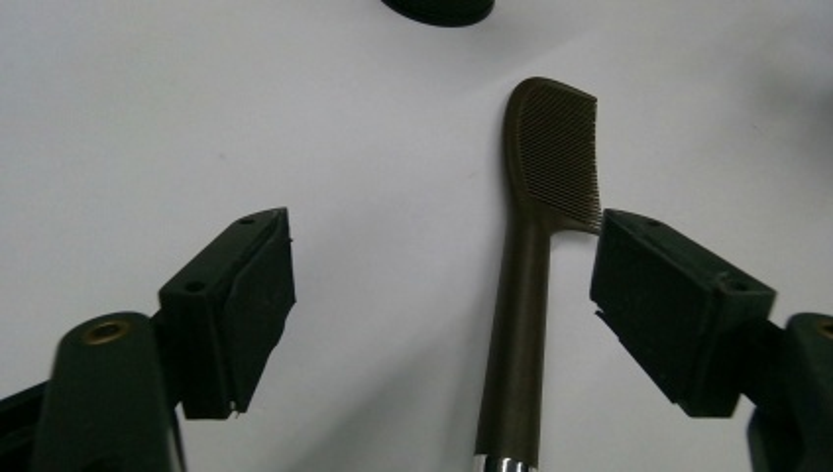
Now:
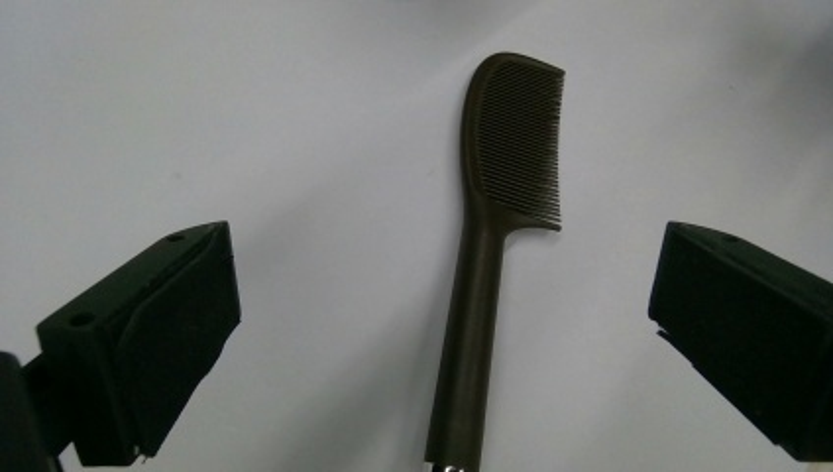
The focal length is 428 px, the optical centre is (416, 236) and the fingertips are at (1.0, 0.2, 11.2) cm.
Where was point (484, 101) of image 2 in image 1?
[523, 116]
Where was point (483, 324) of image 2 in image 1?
[535, 312]
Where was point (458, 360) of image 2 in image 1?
[512, 346]
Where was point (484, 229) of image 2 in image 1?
[531, 223]
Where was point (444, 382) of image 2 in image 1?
[497, 368]
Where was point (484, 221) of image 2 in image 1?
[530, 216]
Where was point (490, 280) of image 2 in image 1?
[539, 271]
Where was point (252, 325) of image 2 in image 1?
[304, 311]
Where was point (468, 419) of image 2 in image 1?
[525, 408]
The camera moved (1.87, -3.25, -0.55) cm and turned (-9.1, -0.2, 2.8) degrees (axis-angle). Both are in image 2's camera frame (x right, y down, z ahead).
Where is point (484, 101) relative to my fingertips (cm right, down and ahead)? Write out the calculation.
Same point in image 1: (523, 116)
Lens distortion: small
Without the rotation = (523, 116) rotated by (9.1, 0.2, -2.8) degrees = (523, 33)
Parallax in y = 33 - 101 = -68 px
Pixels from centre = 33 - 236 = -203 px
Depth = (focal length * move down - pixels from centre * move ahead) / parallax = (428 * (-3.25) - (-203) * (-0.55)) / (-68) = (-1391 - 111.65) / (-68) = -1502.65 / (-68) = 22.1 cm
Right of the camera = (x - centre x) * depth / focal length = (484 - 416) * 22.1 / 428 = 3.5 cm
Down from the camera = (y - centre y) * depth / focal length = (101 - 236) * 22.1 / 428 = -7.0 cm
Offset = (right, down, depth) - fingertips = (3.5, -7.0, 22.1) - (1.0, 0.2, 11.2) = (2.5, -7.2, 10.9) cm
Between the fingers? no
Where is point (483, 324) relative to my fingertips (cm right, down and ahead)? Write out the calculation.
Same point in image 1: (535, 312)
Lens distortion: small
Without the rotation = (535, 312) rotated by (9.1, 0.2, -2.8) degrees = (537, 237)
Parallax in y = 237 - 324 = -87 px
Pixels from centre = 237 - 236 = 1 px
Depth = (focal length * move down - pixels from centre * move ahead) / parallax = (428 * (-3.25) - 1 * (-0.55)) / (-87) = (-1391 - (-0.55)) / (-87) = -1390.45 / (-87) = 16.0 cm
Right of the camera = (x - centre x) * depth / focal length = (483 - 416) * 16.0 / 428 = 2.5 cm
Down from the camera = (y - centre y) * depth / focal length = (324 - 236) * 16.0 / 428 = 3.3 cm
Offset = (right, down, depth) - fingertips = (2.5, 3.3, 16.0) - (1.0, 0.2, 11.2) = (1.5, 3.1, 4.8) cm
Between the fingers? no
